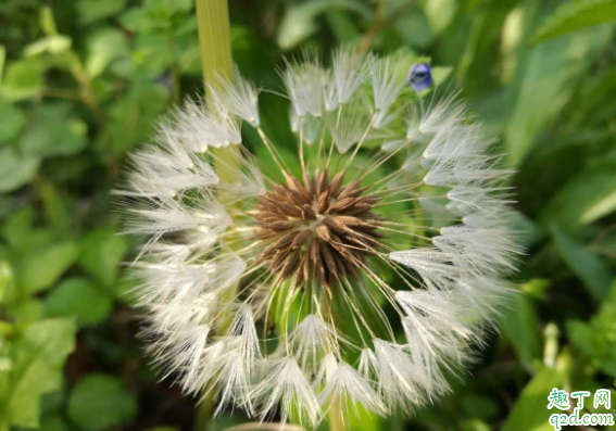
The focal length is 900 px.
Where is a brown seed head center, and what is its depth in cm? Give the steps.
Location: (317, 228)
Endpoints: (256, 237), (379, 219)
Size in pixels = sqrt((379 - 256)^2 + (237 - 219)^2) = 124 px
True size ≈ 1.3 cm
Depth = focal length * true size / size in pixels = 900 * 1.3 / 124 = 9.4 cm
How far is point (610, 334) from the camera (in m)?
0.106
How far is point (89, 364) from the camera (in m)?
0.132
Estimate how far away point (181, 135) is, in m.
0.098
